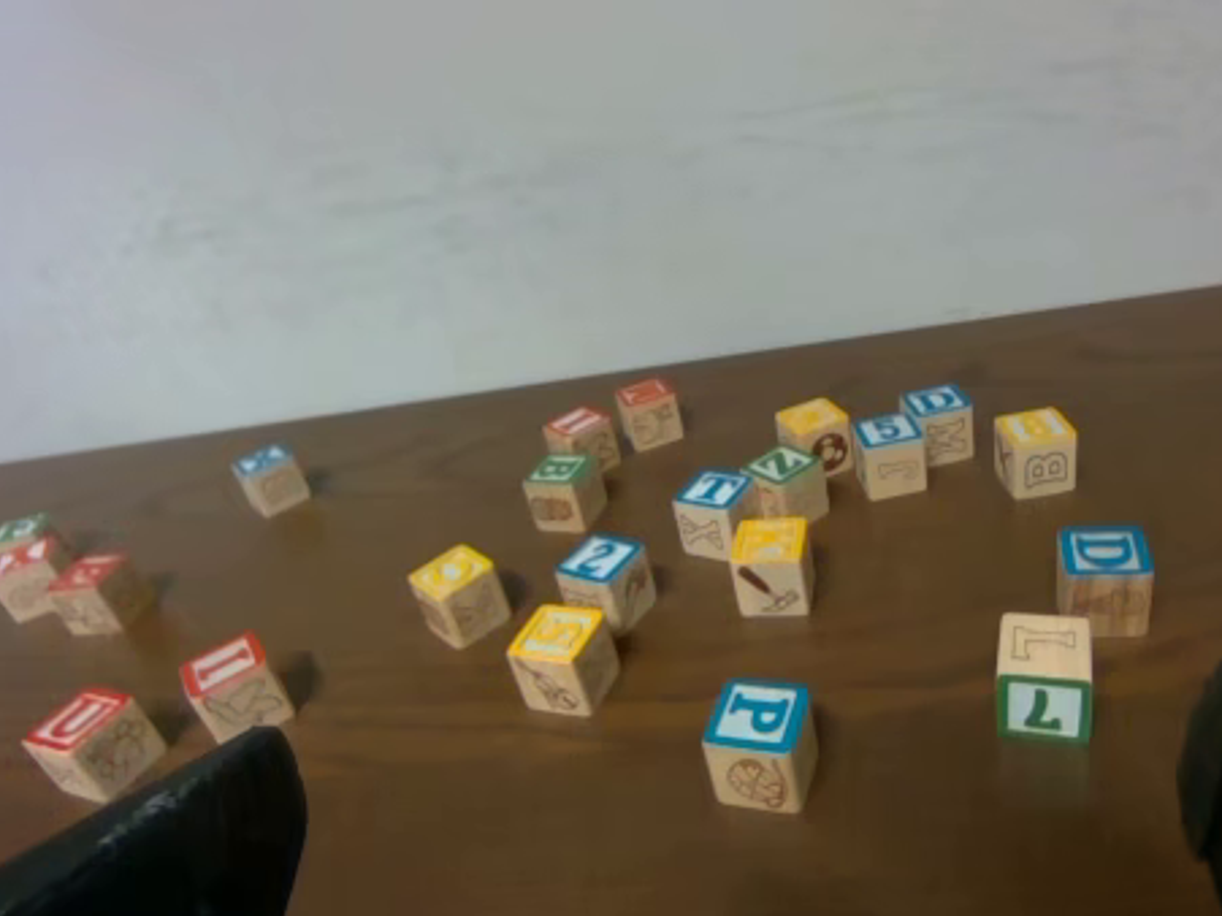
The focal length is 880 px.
(1) Which way in the image should the pineapple-marked cube near 1041,651 be dragged so it ends up nearer the red-lettered cube near 96,743, right or left?
Solution: left
(2) From the camera's view, which of the two is not the leftmost: the pineapple-marked cube near 1041,651 or the red-lettered cube near 96,743?
Solution: the pineapple-marked cube
